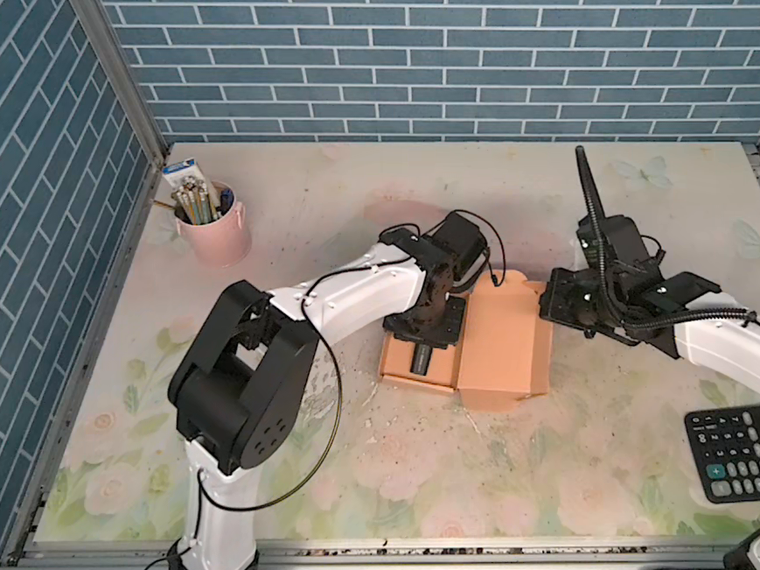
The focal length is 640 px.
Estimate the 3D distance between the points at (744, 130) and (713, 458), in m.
0.660
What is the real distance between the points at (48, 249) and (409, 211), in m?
0.558
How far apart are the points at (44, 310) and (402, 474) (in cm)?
55.9
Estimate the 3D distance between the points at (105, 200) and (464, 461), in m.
0.739
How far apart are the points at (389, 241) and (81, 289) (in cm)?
62.5
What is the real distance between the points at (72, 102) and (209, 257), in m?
0.318
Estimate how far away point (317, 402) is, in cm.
91.4
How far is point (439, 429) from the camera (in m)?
0.893
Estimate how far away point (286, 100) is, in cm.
118.9
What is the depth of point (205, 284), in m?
1.045
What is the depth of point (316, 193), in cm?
117.3
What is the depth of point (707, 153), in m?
1.247
